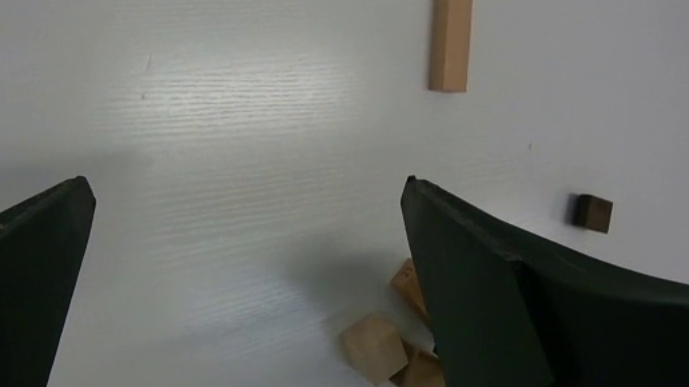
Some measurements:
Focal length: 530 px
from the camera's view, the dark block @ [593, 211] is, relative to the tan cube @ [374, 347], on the right.
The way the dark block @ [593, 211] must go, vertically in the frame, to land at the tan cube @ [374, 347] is down.
